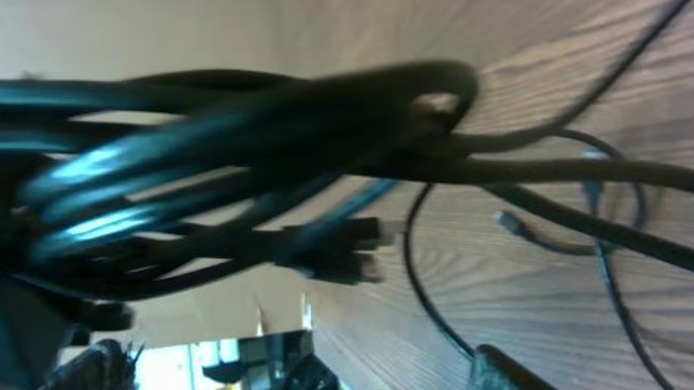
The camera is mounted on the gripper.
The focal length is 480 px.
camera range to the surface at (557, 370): 372 millimetres
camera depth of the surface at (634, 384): 312 millimetres
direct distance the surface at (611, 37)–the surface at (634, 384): 215 millimetres
